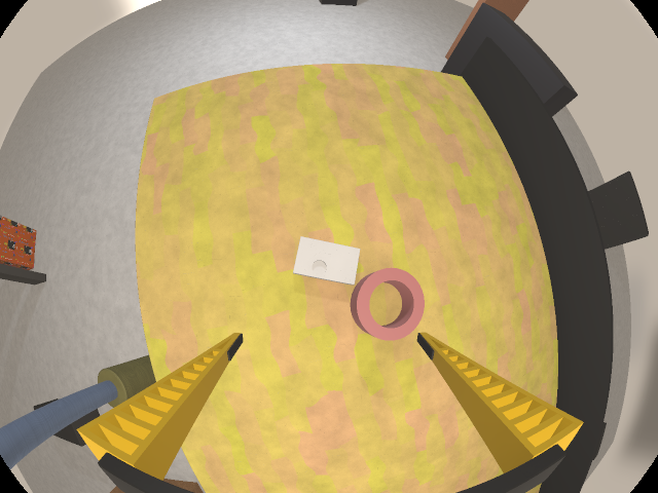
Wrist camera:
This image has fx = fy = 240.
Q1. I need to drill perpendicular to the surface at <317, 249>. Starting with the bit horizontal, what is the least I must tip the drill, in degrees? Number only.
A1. 90

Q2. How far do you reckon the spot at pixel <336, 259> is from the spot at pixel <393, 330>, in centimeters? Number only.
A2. 15

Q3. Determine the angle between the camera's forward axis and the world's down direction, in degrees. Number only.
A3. 14

